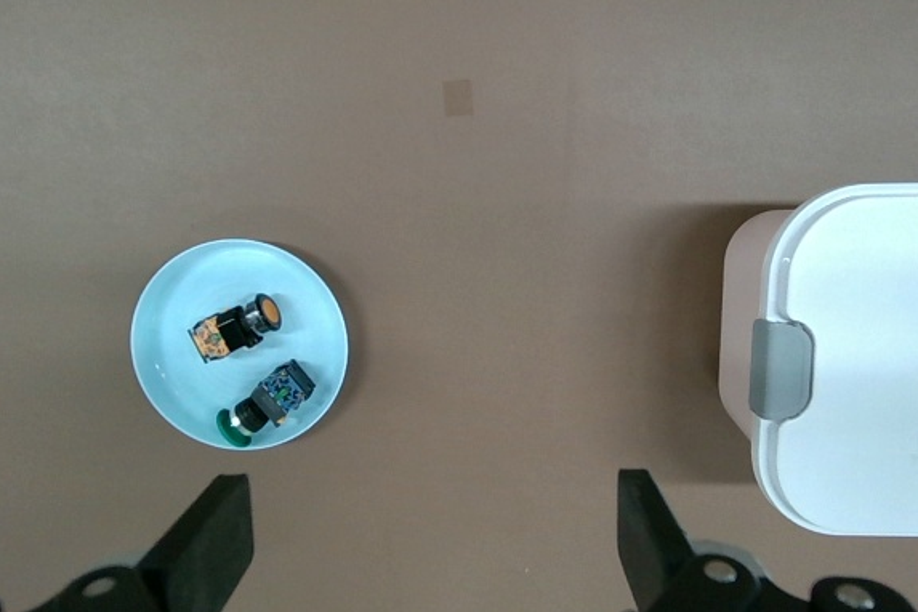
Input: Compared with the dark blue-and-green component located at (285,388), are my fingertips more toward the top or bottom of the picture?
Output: bottom
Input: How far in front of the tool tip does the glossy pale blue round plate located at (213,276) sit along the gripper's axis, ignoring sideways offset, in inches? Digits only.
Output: 14.9
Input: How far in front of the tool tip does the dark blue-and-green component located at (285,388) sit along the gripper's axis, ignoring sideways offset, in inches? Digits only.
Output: 13.9
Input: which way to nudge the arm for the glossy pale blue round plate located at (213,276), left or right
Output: left
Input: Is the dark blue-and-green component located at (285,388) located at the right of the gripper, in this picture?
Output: no
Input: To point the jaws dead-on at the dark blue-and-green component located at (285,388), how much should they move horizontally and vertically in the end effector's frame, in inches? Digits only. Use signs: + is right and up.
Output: (-6.0, -3.4)
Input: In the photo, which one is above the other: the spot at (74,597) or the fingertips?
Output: the fingertips
